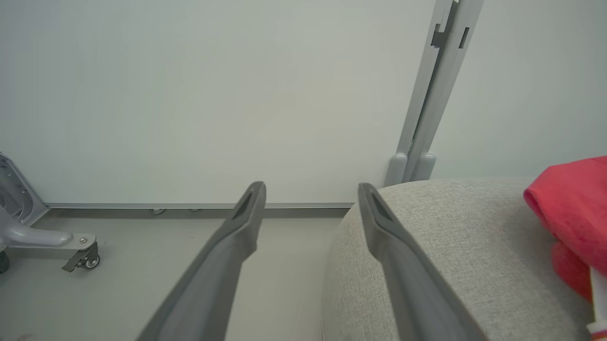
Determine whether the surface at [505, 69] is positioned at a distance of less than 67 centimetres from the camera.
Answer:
Yes
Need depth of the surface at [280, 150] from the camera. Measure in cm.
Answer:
53.4 centimetres
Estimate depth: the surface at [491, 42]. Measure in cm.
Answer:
41.1 centimetres
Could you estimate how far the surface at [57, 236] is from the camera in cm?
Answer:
50.9 centimetres
